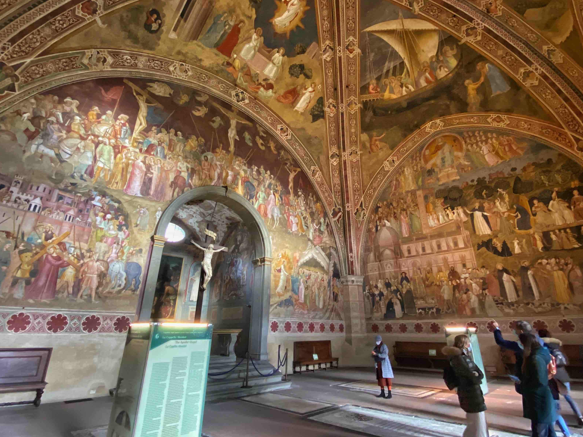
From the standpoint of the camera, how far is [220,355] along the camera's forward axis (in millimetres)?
10576

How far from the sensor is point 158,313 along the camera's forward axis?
538 inches

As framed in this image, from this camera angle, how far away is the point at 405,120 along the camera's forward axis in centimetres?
1184

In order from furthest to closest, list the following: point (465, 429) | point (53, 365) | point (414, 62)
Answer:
point (414, 62) → point (53, 365) → point (465, 429)

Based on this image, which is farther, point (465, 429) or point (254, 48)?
point (254, 48)

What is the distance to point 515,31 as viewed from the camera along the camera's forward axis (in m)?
8.01

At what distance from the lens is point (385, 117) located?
39.0 ft

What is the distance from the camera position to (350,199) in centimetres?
1324

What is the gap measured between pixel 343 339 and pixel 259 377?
17.1 ft

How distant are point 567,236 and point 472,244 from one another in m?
2.54

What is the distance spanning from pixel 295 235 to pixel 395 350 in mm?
5574

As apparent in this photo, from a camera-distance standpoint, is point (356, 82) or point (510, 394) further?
point (356, 82)

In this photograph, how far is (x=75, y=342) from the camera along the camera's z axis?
6.83 m

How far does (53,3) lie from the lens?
652 cm

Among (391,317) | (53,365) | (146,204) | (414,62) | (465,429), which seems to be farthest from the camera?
(391,317)

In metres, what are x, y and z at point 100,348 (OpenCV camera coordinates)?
(-4.14, 2.82, 7.10)

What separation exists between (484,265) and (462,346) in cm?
852

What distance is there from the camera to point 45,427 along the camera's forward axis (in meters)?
4.71

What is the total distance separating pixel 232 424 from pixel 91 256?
16.2 ft

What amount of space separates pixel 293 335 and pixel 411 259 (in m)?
5.24

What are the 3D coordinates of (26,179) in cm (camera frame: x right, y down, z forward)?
(-556, -84, 676)

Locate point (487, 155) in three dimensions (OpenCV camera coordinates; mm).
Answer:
(6927, -2233, 10708)

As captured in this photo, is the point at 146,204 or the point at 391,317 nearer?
the point at 146,204
